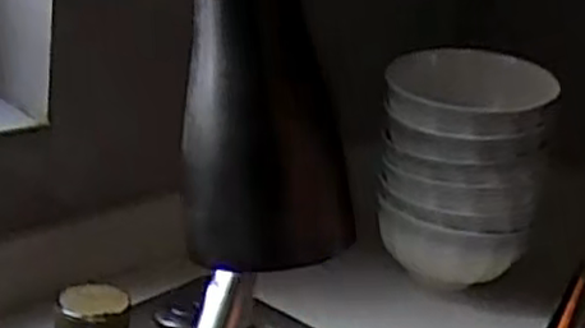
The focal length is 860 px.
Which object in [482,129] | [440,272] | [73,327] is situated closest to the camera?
[73,327]

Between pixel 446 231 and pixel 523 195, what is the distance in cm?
6.2

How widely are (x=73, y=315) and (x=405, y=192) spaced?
27.1 cm

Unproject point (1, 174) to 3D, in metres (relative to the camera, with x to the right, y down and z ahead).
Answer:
(-0.211, 0.007, 0.618)

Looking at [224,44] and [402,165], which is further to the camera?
[402,165]

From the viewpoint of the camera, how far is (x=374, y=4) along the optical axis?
70.3cm

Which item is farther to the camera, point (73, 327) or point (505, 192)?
point (505, 192)

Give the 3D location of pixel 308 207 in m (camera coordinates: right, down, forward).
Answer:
(0.005, 0.013, 0.255)

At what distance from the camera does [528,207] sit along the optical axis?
65.4cm

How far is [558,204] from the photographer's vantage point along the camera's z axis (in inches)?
38.26

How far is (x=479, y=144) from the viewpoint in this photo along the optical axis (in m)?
0.627

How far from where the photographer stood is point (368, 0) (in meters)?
0.690

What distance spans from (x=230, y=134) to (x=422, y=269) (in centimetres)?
46.7

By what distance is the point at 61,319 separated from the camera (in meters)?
0.517

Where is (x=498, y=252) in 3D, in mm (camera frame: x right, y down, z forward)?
(159, 68, 674)

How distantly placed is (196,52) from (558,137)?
0.714 metres

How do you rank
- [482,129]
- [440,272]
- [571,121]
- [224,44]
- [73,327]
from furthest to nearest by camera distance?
[571,121] → [440,272] → [482,129] → [73,327] → [224,44]

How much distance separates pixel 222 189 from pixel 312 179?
2.7cm

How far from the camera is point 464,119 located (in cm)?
61.6

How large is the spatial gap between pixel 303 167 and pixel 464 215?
0.416 metres

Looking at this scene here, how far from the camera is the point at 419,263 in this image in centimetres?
67.9

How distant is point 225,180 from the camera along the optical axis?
24.6 cm

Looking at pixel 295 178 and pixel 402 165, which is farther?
pixel 402 165
